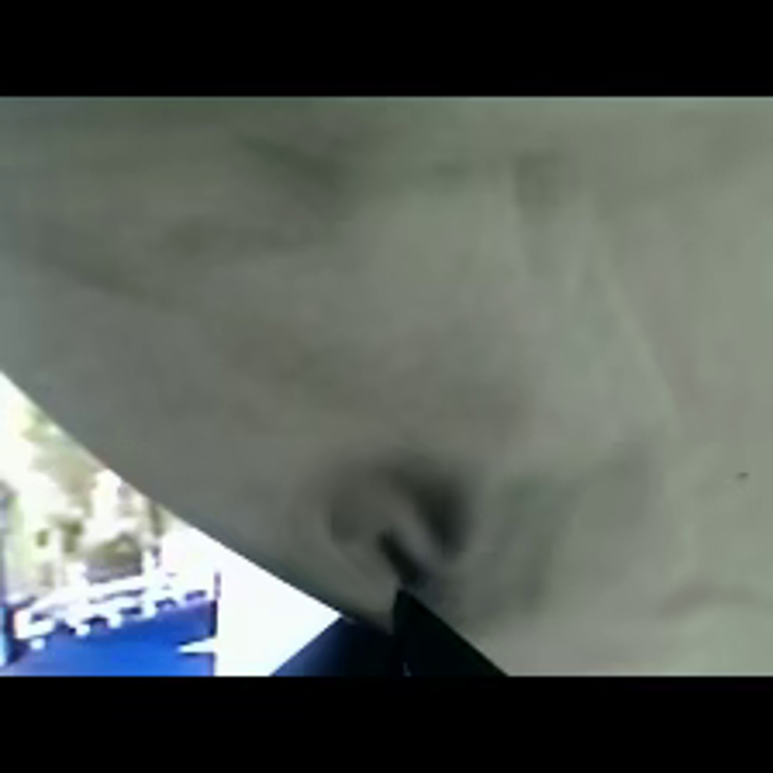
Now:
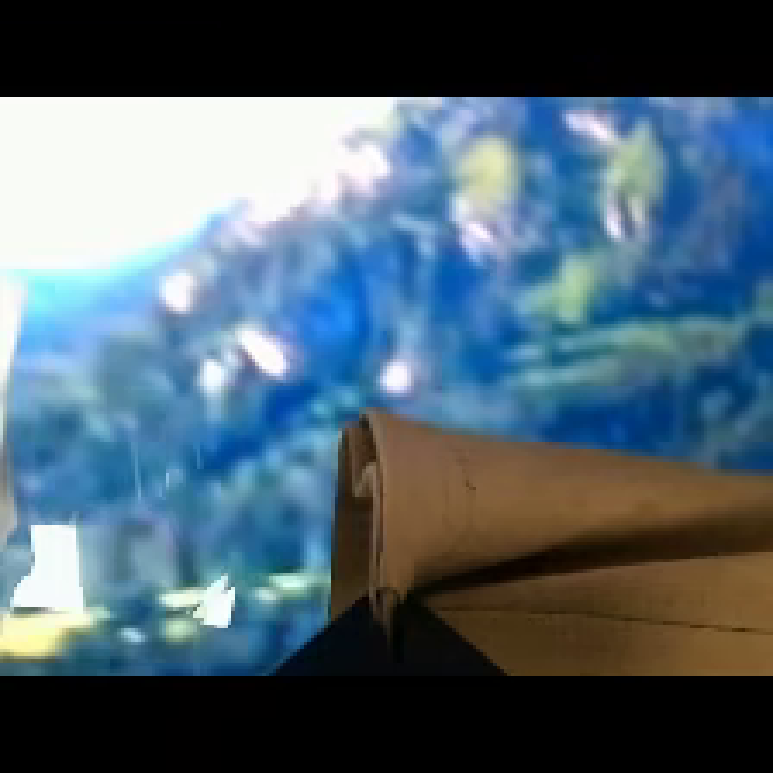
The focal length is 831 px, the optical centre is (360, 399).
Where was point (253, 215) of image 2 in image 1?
out of view
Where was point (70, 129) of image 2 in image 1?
out of view
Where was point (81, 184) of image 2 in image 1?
out of view
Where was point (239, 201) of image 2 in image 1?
out of view
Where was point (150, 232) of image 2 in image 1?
out of view
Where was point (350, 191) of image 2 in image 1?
out of view
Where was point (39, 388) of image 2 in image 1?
out of view
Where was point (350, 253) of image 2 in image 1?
out of view
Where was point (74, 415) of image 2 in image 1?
out of view
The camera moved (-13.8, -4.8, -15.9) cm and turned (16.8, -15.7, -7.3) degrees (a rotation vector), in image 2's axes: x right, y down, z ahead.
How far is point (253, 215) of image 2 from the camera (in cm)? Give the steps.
In image 1: out of view, so can't triangulate
Depth: about 26.0 cm
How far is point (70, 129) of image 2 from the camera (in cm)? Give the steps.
In image 1: out of view, so can't triangulate
Depth: about 24.6 cm
